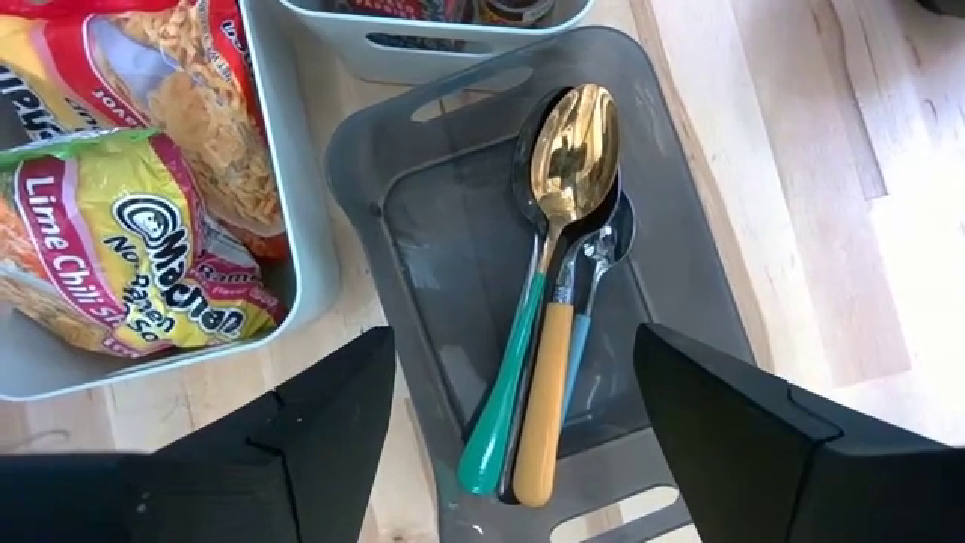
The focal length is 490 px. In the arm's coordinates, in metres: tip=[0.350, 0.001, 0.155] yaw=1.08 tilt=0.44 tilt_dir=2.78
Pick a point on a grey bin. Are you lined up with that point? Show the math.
Grey bin: at (451, 227)
Where the gripper would land: (517, 328)
Offset right in the picture ≈ -0.036 m
Offset up in the picture ≈ 0.056 m
Picture right, in the arm's axes = (cos(yaw), sin(yaw)) = (cos(1.08), sin(1.08)) = (0.471, 0.882)
Picture up, in the arm's axes = (-sin(yaw), cos(yaw)) = (-0.882, 0.471)
Move = offset right * picture right + offset up * picture up = -0.036 * (0.471, 0.882) + 0.056 * (-0.882, 0.471) = (-0.066, -0.005) m
Target = tip + move = (0.350, 0.001) + (-0.066, -0.005) = (0.284, -0.004) m
Length of the move = sqrt((-0.066)^2 + (-0.005)^2) = 0.066 m
Lined up (within 0.02 m)? 0.066 >= 0.02, so no
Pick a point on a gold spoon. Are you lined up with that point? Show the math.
Gold spoon: at (566, 151)
Where the gripper would land: (517, 328)
Offset right in the picture ≈ 0.023 m
Offset up in the picture ≈ 0.084 m
Picture right, in the arm's axes = (cos(yaw), sin(yaw)) = (cos(1.08), sin(1.08)) = (0.471, 0.882)
Picture up, in the arm's axes = (-sin(yaw), cos(yaw)) = (-0.882, 0.471)
Move = offset right * picture right + offset up * picture up = 0.023 * (0.471, 0.882) + 0.084 * (-0.882, 0.471) = (-0.063, 0.060) m
Target = tip + move = (0.350, 0.001) + (-0.063, 0.060) = (0.287, 0.061) m
Length of the move = sqrt((-0.063)^2 + 0.060^2) = 0.087 m
Lined up (within 0.02 m)? 0.087 >= 0.02, so no
